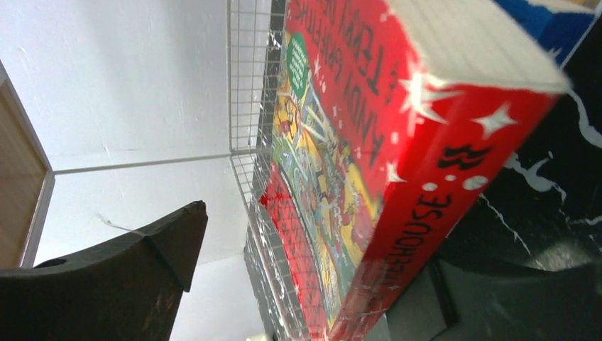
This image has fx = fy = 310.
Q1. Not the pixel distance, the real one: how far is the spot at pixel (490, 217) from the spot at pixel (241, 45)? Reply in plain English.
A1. As the crow flies, the spot at pixel (490, 217) to the spot at pixel (241, 45) is 37.9 centimetres.

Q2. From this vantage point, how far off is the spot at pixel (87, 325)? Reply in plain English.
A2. Seen from the camera, the spot at pixel (87, 325) lies at a depth of 6.7 centimetres.

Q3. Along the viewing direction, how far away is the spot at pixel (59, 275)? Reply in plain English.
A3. The distance between the lens and the spot at pixel (59, 275) is 6.1 centimetres.

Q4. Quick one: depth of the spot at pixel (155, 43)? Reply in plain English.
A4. The spot at pixel (155, 43) lies at roughly 39.4 centimetres from the camera.

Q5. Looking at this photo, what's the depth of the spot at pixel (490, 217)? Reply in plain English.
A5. The z-distance from the camera to the spot at pixel (490, 217) is 14.7 centimetres.

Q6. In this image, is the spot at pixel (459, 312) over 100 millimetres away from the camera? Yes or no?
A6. no

